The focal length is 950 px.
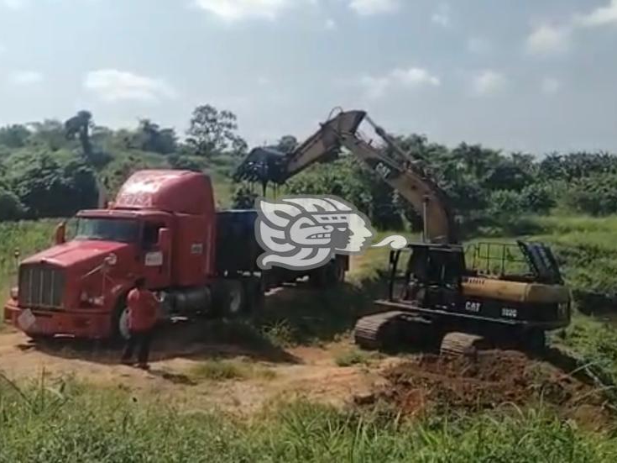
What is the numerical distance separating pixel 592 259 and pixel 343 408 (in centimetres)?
195

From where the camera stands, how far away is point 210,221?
7.86 metres

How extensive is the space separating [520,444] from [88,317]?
418cm

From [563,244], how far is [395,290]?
1.18m

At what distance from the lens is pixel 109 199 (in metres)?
7.95

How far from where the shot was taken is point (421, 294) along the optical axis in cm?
655

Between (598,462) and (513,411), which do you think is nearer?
(598,462)

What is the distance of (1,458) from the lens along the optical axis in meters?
4.59

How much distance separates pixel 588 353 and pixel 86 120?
3.90 m

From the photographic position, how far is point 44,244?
8.03 metres

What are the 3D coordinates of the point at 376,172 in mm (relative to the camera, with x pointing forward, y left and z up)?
(6647, -477, 412)

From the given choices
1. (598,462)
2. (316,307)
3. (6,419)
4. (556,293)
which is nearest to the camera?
(598,462)

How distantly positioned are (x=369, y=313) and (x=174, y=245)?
1.92 metres

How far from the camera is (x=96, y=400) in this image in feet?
18.8

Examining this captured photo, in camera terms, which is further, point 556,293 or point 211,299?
point 211,299

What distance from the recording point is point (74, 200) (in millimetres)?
7577

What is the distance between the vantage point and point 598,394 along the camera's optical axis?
213 inches

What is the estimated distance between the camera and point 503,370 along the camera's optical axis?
614 cm

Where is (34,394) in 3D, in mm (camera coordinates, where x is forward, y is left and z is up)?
(5751, 1645, -979)

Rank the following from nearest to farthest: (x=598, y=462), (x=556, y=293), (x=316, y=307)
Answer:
(x=598, y=462)
(x=556, y=293)
(x=316, y=307)

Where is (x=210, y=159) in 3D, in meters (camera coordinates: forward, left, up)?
(7.27, 0.75, 0.55)

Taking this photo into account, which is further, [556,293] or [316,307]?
[316,307]

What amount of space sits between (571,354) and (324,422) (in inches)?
81.9
